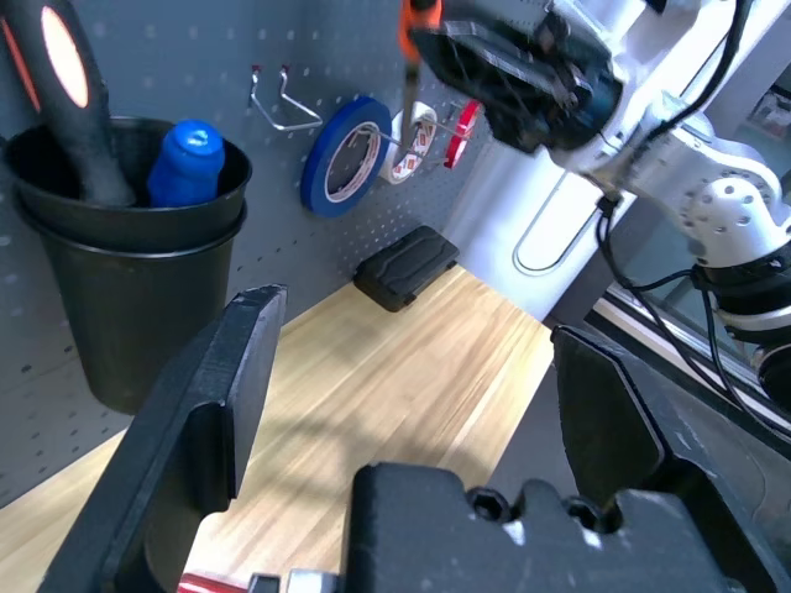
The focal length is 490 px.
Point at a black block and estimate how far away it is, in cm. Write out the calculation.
Location: (406, 267)
Opposite edges: (387, 245), (425, 288)
Size in pixels = √((425 - 387)² + (288 - 245)²) = 57 px
Actual size ≈ 8.6 cm
Depth = focal length × actual size / size in pixels = 490 × 8.6 / 57 = 73.9 cm
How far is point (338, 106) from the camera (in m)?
0.39
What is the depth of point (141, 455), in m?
0.07
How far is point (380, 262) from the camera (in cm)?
67.7
